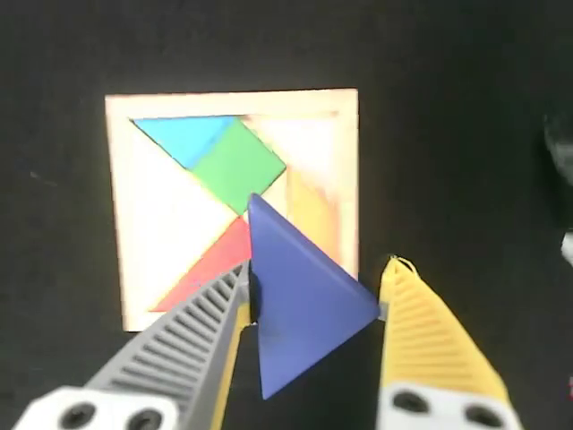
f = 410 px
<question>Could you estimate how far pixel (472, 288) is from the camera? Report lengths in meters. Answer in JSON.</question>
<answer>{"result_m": 0.227}</answer>
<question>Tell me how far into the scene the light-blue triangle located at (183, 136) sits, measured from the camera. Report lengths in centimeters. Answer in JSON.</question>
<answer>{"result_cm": 19.9}</answer>
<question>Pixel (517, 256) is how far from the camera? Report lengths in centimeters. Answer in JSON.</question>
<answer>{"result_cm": 22.5}</answer>
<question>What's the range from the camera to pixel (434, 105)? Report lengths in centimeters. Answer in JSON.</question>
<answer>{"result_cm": 20.6}</answer>
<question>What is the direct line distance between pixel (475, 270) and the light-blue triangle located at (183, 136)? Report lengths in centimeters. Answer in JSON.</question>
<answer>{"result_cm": 17.1}</answer>
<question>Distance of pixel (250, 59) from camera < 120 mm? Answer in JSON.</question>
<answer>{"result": false}</answer>
